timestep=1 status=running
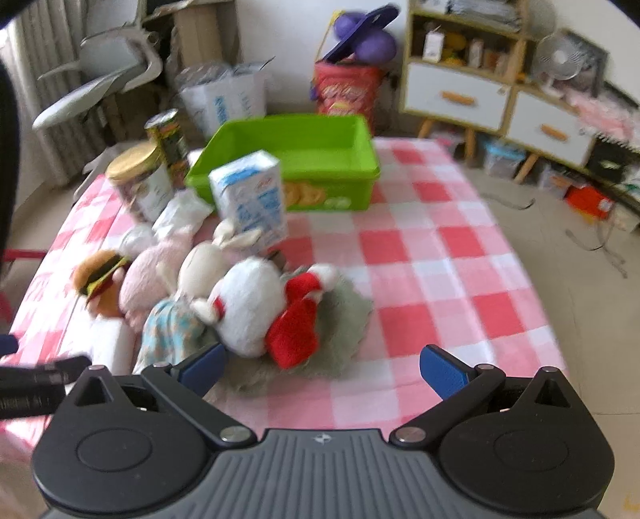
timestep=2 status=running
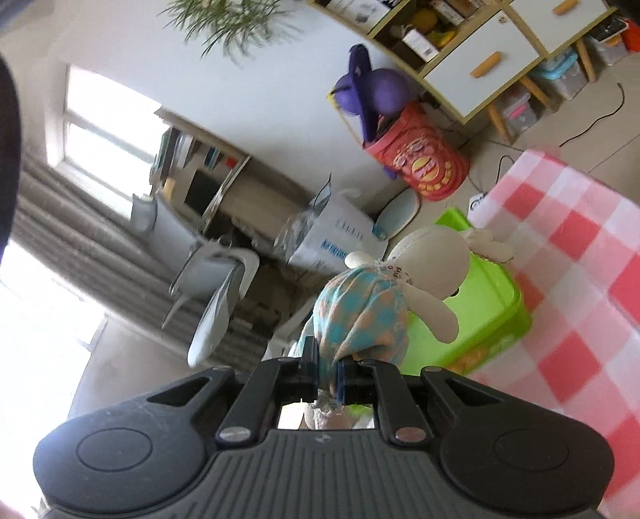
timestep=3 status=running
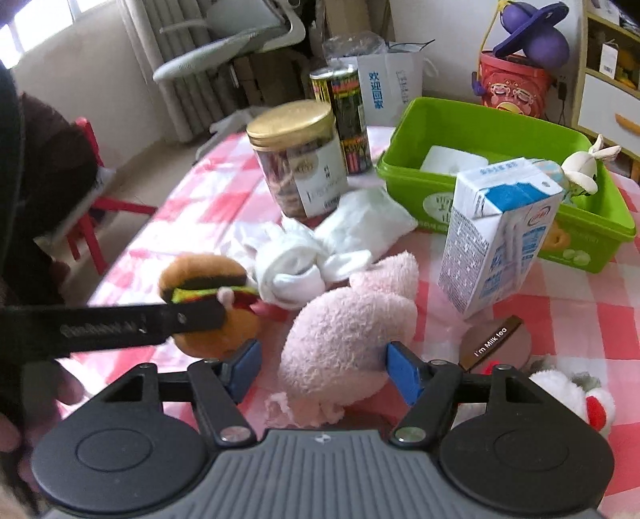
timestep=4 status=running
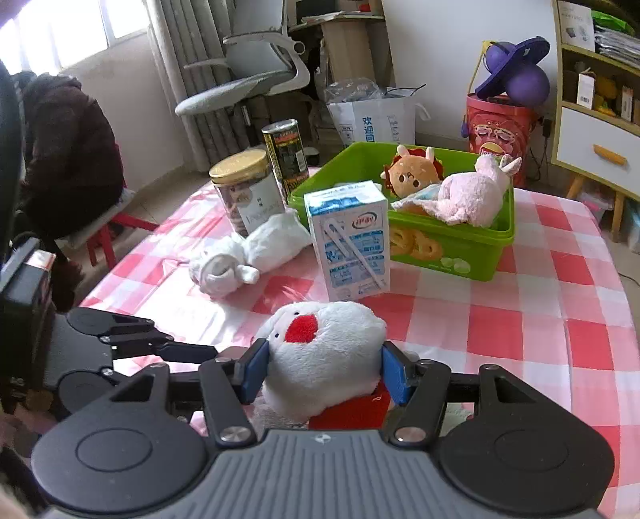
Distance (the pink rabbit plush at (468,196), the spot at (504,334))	5.0 inches
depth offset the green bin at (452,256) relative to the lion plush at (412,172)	-2.8 inches
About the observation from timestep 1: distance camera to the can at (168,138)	14.5 inches
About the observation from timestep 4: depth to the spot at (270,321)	5.7 inches
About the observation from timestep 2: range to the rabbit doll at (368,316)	4.5 inches
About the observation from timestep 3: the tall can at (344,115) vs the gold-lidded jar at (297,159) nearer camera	the gold-lidded jar
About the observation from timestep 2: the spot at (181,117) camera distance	46.9 inches
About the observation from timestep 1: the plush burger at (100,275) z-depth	10.0 inches
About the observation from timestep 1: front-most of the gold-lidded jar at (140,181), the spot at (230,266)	the spot at (230,266)
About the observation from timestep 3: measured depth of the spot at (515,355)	6.1 inches
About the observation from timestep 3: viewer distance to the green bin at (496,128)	12.0 inches
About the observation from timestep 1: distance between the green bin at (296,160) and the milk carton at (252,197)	9.1 inches
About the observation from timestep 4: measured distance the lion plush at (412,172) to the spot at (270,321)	11.3 inches
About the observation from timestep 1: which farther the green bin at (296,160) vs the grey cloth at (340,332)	the green bin
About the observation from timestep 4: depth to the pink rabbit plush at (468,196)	9.1 inches
